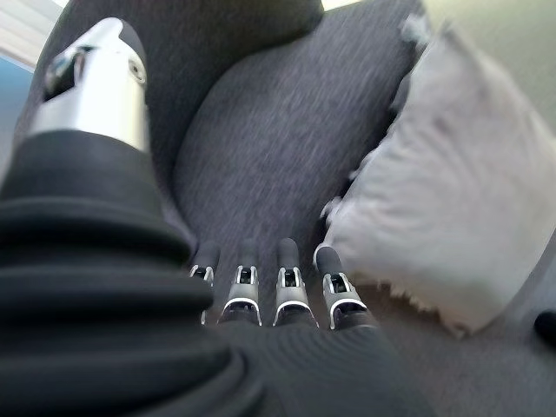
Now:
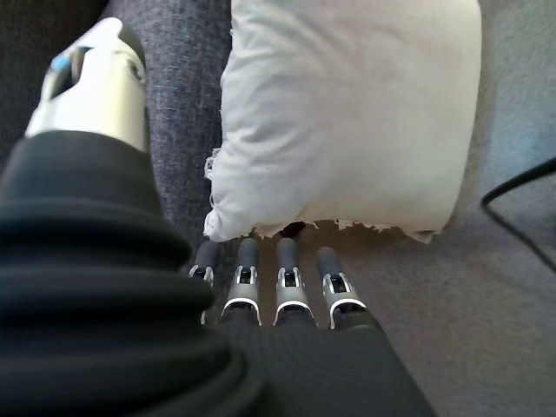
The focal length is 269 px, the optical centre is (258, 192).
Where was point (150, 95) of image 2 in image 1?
[312, 147]
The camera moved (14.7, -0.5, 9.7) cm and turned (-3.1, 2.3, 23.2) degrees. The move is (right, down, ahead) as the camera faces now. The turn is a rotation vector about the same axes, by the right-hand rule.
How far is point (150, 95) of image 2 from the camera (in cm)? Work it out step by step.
Same point in image 1: (312, 147)
Lens distortion: small
Corrected for the turn = (312, 147) rotated by (3.1, -2.3, -23.2) degrees = (277, 117)
Shift in x = 277 - 150 = 127 px
Pixels from centre = 277 - 258 = 19 px
Depth = (focal length × move right - pixels from centre × move ahead) / shift = (269 × 14.7 - 19 × 9.7) / 127 = (3954.3 - 184.3) / 127 = 3770 / 127 = 29.7 cm
